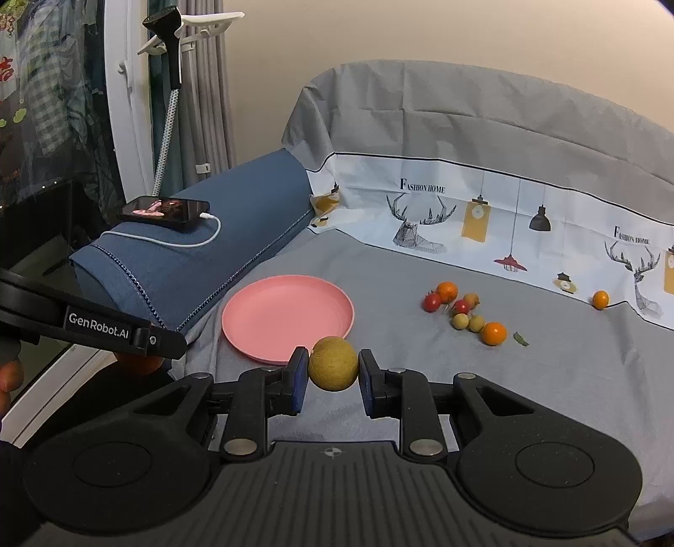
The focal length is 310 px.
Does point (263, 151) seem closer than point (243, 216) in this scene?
No

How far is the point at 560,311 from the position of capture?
48.8cm

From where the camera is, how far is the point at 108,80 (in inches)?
29.25

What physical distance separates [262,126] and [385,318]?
35.74 inches

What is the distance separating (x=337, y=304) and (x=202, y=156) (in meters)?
0.75

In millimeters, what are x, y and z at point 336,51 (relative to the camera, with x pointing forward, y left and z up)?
(790, -6, 718)

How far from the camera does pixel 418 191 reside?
2.476ft

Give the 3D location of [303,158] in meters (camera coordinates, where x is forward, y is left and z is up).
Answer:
(0.778, 0.082, 0.322)

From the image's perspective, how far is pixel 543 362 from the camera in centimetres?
39.6

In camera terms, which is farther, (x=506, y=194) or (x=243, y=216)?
(x=506, y=194)

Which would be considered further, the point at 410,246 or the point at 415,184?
the point at 415,184

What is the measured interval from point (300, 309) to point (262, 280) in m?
0.09

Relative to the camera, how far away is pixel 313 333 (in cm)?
46.0

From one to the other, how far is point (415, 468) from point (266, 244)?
0.59m

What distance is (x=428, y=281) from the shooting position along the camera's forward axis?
0.58 meters

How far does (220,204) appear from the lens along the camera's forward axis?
1.706 feet

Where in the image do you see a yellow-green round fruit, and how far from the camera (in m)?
[332, 370], 0.124 m

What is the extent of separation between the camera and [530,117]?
58.7 cm
